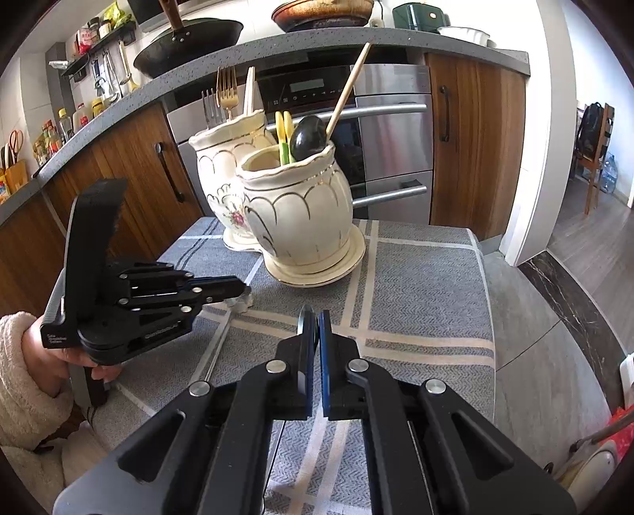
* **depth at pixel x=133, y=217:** 18.8 inches
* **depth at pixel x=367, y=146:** 19.7 inches
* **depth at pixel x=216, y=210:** 9.3 inches
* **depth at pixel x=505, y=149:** 21.3 inches
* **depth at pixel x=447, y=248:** 8.9 inches
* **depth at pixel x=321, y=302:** 8.4 inches
